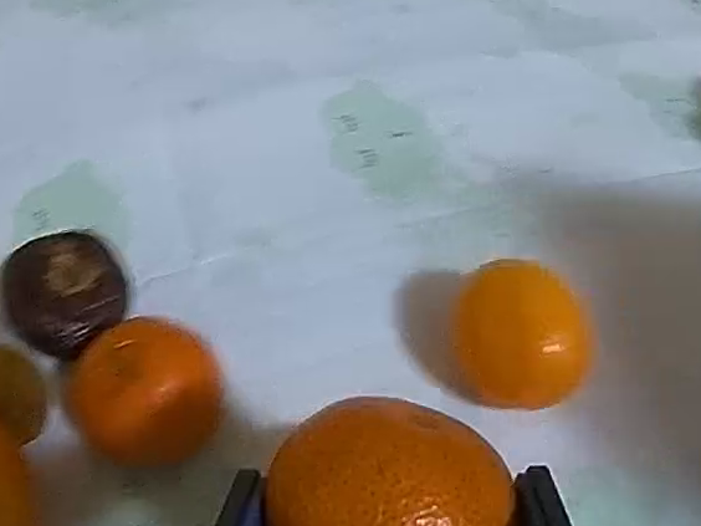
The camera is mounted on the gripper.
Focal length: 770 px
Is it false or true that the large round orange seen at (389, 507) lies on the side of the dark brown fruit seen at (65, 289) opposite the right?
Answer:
false
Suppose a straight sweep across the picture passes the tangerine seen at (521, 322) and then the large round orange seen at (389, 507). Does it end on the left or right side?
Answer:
left
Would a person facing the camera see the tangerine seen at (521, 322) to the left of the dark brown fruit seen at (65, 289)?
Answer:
yes
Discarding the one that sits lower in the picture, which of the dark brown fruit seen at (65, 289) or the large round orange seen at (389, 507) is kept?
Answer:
the dark brown fruit
